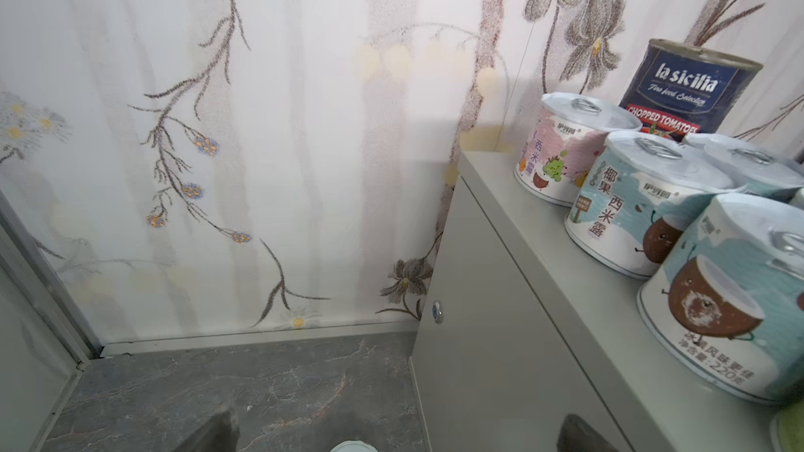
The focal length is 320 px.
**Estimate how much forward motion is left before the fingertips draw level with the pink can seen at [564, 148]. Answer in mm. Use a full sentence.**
The pink can seen at [564, 148] lies ahead of the gripper tips, along the gripper axis, by 180 mm.

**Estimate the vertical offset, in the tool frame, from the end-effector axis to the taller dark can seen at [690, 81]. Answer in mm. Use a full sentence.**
The up/down offset of the taller dark can seen at [690, 81] from the tool axis, in the tool frame, is 79 mm up.

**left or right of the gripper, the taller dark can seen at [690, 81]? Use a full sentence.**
In the photo, the taller dark can seen at [690, 81] is found to the right of the gripper.

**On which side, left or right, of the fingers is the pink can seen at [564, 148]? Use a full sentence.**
The side of the gripper that the pink can seen at [564, 148] is on is the right.

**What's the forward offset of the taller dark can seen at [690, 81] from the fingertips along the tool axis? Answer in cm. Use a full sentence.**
Counting only the direction the gripper points, the taller dark can seen at [690, 81] is ahead of the jaw tips by 19.4 cm.

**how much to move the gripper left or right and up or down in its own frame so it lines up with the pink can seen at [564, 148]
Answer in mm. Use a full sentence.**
To line the gripper up with the pink can seen at [564, 148] in its own frame, it should move 127 mm right and 37 mm up.

